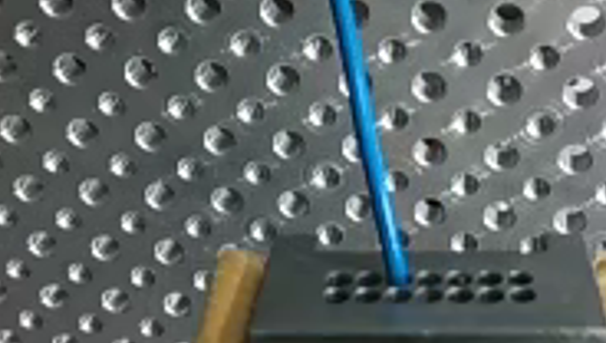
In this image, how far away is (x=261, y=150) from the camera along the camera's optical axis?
11.18 inches

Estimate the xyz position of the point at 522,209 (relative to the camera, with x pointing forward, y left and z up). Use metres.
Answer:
(0.275, -0.062, -0.011)

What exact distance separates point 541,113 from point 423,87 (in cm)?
3.3

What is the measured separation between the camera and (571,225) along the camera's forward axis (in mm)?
278

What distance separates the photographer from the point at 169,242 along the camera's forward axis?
0.31 meters

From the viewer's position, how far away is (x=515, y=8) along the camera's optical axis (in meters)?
0.25

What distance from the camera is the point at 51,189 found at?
0.31m

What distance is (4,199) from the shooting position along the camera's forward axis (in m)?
0.31

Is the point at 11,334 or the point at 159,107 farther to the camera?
the point at 11,334

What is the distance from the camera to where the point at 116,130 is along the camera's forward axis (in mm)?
291

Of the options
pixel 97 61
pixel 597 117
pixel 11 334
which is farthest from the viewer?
pixel 11 334

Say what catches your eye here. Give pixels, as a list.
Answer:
- connector (426, 331)

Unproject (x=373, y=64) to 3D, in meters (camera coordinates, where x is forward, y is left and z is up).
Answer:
(0.263, -0.019, 0.029)

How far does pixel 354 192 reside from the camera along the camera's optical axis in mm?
285

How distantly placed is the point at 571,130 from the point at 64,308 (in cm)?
17.3

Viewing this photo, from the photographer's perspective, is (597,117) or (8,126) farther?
(8,126)

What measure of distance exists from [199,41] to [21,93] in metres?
0.06

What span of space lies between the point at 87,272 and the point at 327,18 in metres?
0.12
